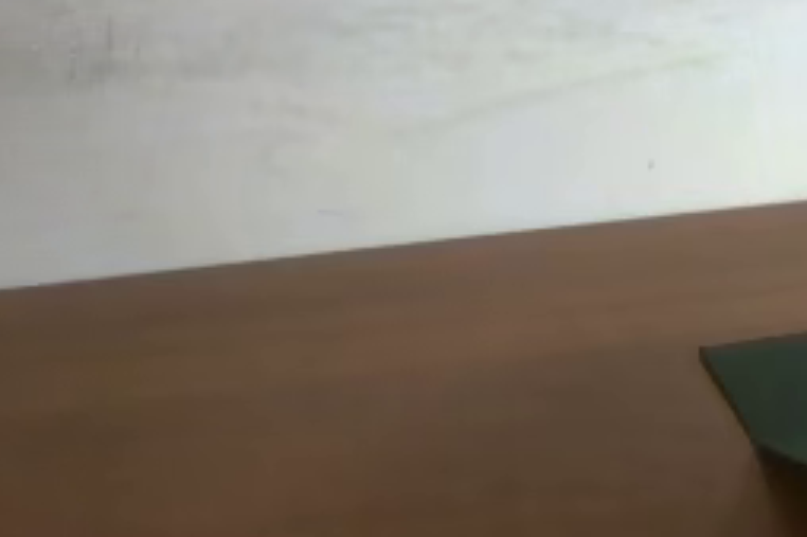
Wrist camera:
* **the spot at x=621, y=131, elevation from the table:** 5.5 cm.
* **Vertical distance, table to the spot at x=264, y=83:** 10.2 cm.
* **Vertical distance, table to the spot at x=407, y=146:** 5.8 cm.
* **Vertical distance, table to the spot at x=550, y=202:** 1.5 cm.
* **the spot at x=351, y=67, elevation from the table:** 10.6 cm.
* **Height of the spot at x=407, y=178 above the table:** 4.0 cm.
